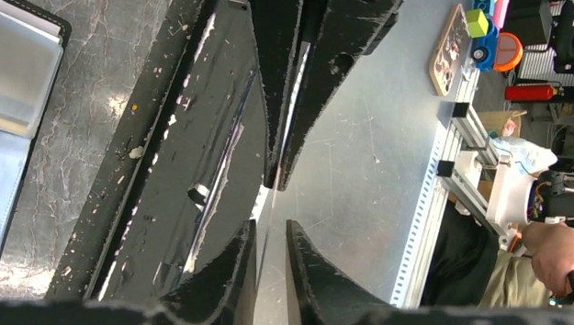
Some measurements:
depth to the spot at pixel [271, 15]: 13.8 cm.
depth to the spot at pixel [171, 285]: 31.9 cm.
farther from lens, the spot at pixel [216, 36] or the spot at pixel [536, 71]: The spot at pixel [536, 71].
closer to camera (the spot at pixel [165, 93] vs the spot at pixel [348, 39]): The spot at pixel [348, 39].
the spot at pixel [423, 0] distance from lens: 59.4 cm.
